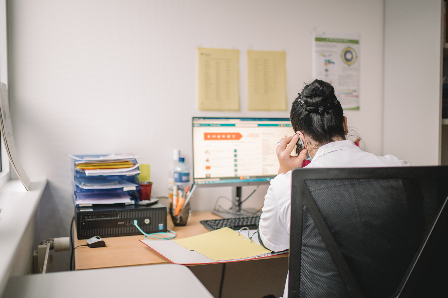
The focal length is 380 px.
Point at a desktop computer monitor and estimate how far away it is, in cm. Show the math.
Pixel: (236, 151)
Edges: (193, 163), (294, 133)
Size in pixels = sqrt((294 - 193)^2 + (163 - 133)^2) = 105 px
Physical size: about 45.8 cm
Depth = focal length * physical size / size in pixels = 380 * 45.8 / 105 = 165.8 cm
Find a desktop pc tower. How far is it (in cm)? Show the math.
Pixel: (119, 220)
Edges: (75, 222), (166, 217)
Size in pixels = sqrt((166 - 75)^2 + (222 - 217)^2) = 91 px
Physical size: about 32.0 cm
Depth = focal length * physical size / size in pixels = 380 * 32.0 / 91 = 133.6 cm
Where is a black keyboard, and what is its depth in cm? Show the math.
Pixel: (232, 222)
Edges: (202, 224), (259, 222)
Size in pixels = sqrt((259 - 202)^2 + (224 - 222)^2) = 57 px
Physical size: about 21.8 cm
Depth = focal length * physical size / size in pixels = 380 * 21.8 / 57 = 145.3 cm
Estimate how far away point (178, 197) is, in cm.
148.7
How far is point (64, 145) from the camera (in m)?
1.58
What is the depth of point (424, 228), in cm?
92.4
